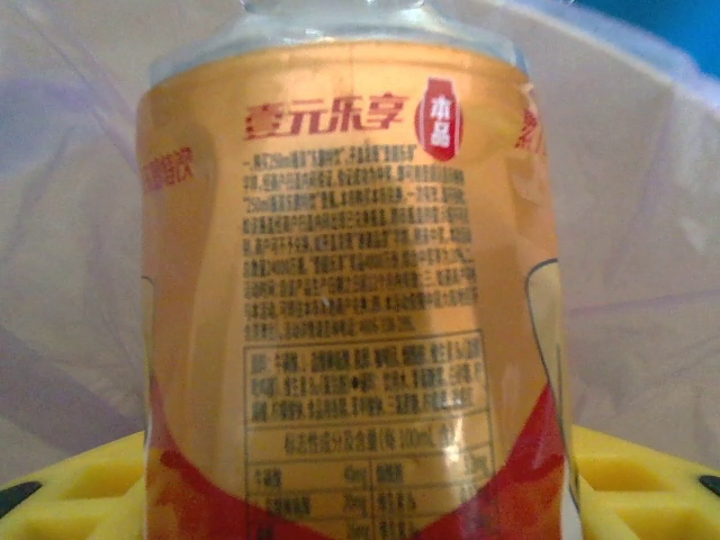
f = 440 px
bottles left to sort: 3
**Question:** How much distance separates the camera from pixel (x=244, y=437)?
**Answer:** approx. 54 millimetres

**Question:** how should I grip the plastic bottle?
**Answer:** gently around the sides, don't crush it

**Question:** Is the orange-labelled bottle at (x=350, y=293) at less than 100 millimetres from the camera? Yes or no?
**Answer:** yes

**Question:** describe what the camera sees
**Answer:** A close-up of a clear plastic bottle with an orange and red label covered in Chinese text, with yellow parts at the bottom corners and a pale translucent sheet behind it.

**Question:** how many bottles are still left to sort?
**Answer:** There are 3 bottles left to sort.

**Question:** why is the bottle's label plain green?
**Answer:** It isn't green, the label is orange with red areas.

